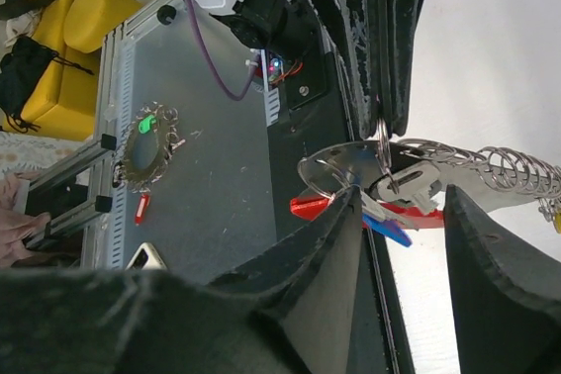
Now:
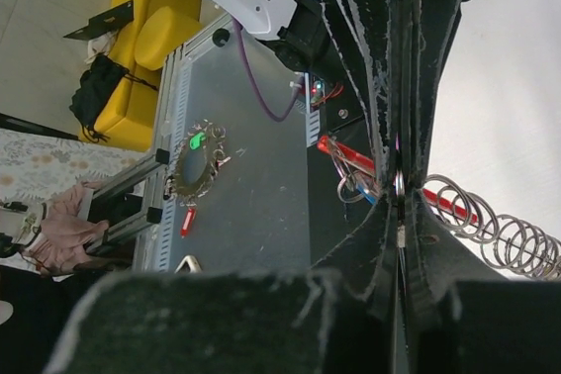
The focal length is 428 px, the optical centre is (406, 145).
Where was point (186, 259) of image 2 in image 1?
[142, 247]
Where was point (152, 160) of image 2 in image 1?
[96, 147]
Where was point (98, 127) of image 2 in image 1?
[26, 115]
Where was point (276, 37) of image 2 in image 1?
[231, 11]
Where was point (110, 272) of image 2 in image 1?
[55, 267]
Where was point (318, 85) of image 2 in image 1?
[275, 63]
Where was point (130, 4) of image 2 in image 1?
out of view
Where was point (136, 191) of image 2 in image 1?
[79, 180]
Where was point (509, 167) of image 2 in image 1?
[471, 137]
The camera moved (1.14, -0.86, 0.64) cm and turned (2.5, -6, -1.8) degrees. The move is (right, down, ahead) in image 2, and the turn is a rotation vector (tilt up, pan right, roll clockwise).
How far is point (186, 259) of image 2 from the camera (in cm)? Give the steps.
Match in image 1: (142, 247)
Lens distortion: small
With the camera's turn undone = (142, 247) rotated by (-2.5, 6, 1.8) degrees = (195, 253)
Parallax in x = 195 - 186 = 9 px, too small to triangulate
Depth by eye ~ 69.2 cm
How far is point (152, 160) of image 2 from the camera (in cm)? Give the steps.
Match in image 1: (96, 147)
Lens distortion: small
With the camera's turn undone = (96, 147) rotated by (-2.5, 6, 1.8) degrees = (159, 157)
Parallax in x = 159 - 152 = 7 px, too small to triangulate
Depth by eye ~ 85.2 cm
